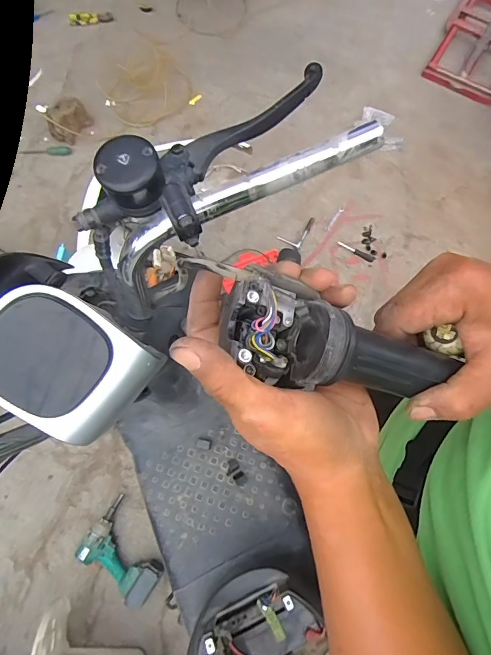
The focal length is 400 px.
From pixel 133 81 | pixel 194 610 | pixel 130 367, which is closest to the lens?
pixel 130 367

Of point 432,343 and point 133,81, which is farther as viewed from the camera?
point 133,81

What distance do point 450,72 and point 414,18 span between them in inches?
13.79

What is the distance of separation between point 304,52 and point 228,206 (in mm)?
1712

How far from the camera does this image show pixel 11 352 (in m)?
0.332

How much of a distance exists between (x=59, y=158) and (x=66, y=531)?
4.297 ft

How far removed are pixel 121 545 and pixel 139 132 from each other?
147.3 cm

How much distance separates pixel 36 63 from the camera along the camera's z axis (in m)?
1.614

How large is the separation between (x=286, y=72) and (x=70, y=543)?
1.872m

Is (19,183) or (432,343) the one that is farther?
(19,183)

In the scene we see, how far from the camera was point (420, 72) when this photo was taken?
1.679 m

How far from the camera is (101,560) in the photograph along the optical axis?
114.1cm

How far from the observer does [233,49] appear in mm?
1681

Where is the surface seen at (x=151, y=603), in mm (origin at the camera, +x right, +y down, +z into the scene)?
(-267, 788, 1149)

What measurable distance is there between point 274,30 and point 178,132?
24.21 inches

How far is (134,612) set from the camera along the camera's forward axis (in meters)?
1.143

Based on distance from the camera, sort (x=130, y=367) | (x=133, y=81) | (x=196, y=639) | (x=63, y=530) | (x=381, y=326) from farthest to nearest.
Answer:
(x=133, y=81)
(x=63, y=530)
(x=196, y=639)
(x=130, y=367)
(x=381, y=326)

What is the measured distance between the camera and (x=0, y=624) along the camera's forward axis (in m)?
1.128

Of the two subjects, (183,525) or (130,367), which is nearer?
(130,367)

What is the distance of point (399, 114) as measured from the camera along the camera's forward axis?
1596 mm

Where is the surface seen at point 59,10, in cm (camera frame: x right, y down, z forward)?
(-77.1, -131.1, 166.5)

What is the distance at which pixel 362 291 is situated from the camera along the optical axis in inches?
54.96

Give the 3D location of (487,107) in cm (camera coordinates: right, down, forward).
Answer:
(96.4, -87.5, 160.0)
